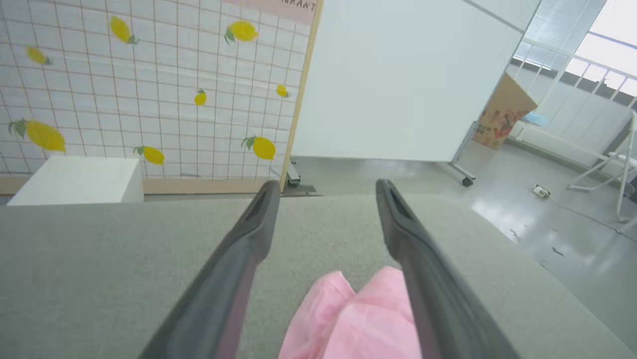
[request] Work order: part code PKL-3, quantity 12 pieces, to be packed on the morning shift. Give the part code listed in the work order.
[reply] PKL-3
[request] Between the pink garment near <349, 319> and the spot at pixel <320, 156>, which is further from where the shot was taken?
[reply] The spot at pixel <320, 156>.
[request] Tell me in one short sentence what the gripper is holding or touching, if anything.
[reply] The gripper's jaws are open and it does not seem to be holding anything, though a pink cloth lies between and beyond them.
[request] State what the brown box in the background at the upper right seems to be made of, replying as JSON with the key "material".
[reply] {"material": "cardboard"}
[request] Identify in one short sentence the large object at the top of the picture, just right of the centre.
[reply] It is a large plain white board on a wheeled stand.
